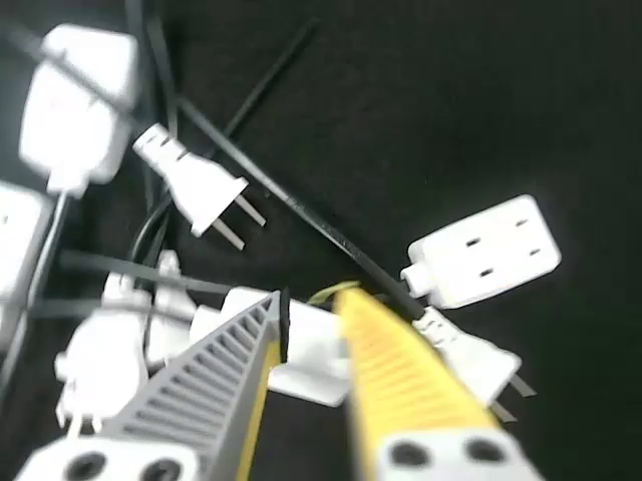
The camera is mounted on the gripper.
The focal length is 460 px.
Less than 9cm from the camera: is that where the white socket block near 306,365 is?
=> No.
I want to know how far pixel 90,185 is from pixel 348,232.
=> Around 10.1cm, point to point.
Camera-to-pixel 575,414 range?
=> Approximately 17.6cm.
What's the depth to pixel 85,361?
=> Roughly 14.7cm.
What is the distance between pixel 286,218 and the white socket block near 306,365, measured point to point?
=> approx 5.7cm
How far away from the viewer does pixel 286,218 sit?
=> Roughly 18.1cm from the viewpoint.
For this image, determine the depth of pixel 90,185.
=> It's about 17.6cm away.
